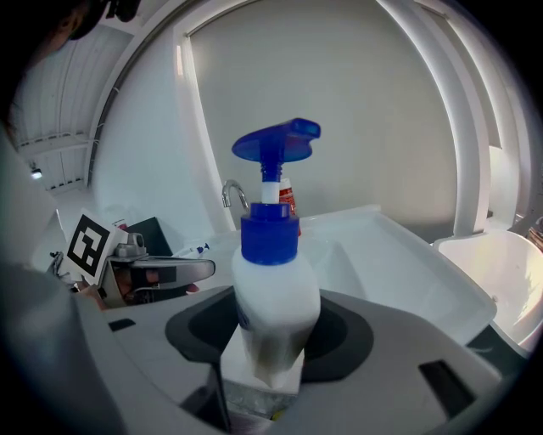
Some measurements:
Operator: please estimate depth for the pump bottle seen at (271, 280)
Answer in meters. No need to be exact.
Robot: about 0.07 m
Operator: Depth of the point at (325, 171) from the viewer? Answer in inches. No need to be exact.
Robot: about 22 in
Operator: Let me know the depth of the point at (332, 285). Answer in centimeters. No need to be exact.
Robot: about 31 cm
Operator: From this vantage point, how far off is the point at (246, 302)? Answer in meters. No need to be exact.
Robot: about 0.07 m
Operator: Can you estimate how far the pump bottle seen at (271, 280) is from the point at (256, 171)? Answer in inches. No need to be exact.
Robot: about 25 in
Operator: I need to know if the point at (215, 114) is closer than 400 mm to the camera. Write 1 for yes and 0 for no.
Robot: 0
